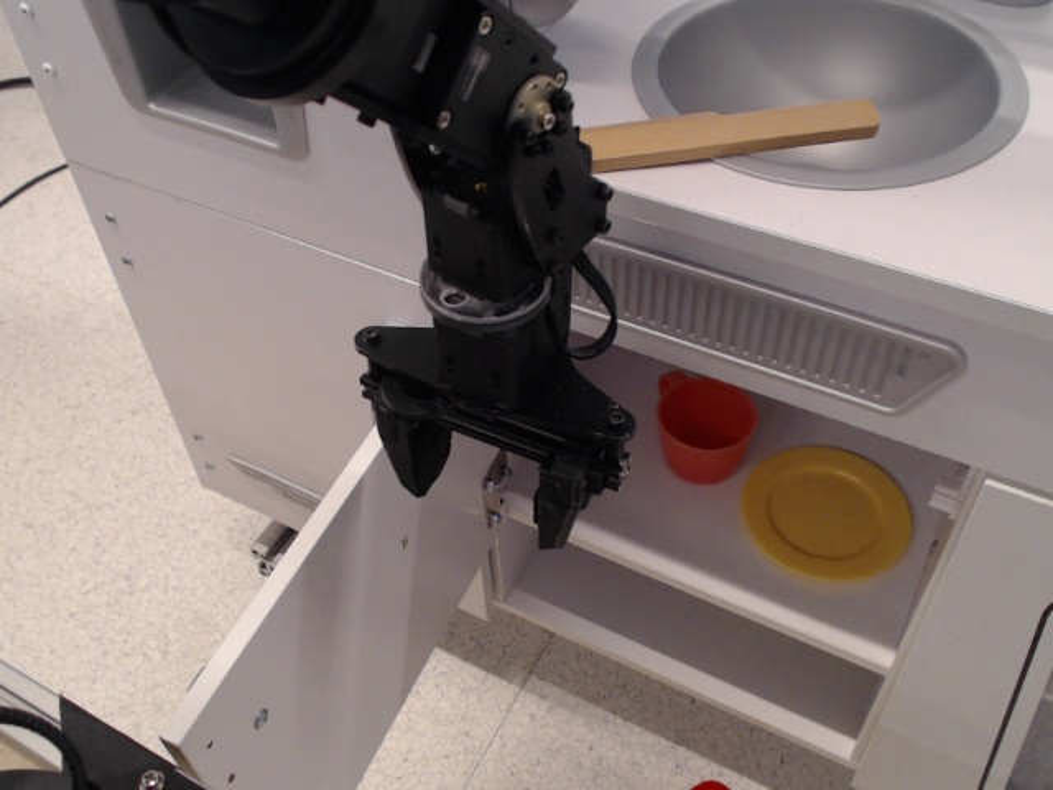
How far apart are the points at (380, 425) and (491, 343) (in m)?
0.071
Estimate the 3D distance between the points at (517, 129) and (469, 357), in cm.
9.1
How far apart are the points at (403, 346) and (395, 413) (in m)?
0.024
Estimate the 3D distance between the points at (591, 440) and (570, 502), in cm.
2.3
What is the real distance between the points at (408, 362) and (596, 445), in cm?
6.9
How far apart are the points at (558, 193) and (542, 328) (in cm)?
5.9
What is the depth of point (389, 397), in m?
0.349
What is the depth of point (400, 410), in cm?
34.9
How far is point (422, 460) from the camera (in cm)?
37.2
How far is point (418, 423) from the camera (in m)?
0.353
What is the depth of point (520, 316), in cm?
29.1
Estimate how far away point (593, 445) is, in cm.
33.0
